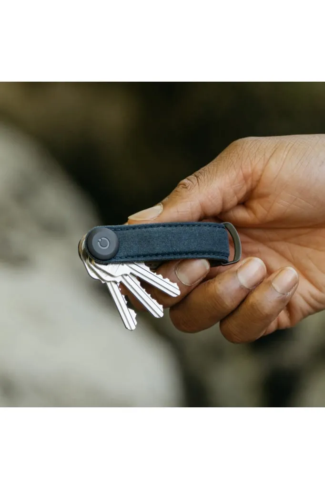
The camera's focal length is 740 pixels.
[request] How far back from the lens is the key organizer @ (x=151, y=248)?
[reply] Around 44.7 centimetres.
[request] i need the depth for the silver key @ (x=130, y=283)
[reply] Depth: 44.9 centimetres.
[request] Quick question, how long is the silver key @ (x=130, y=283)?
[reply] Roughly 6.0 centimetres.
[request] What's the span of the key organizer @ (x=151, y=248) along its longest direction?
[reply] Best guess, 9.3 centimetres.
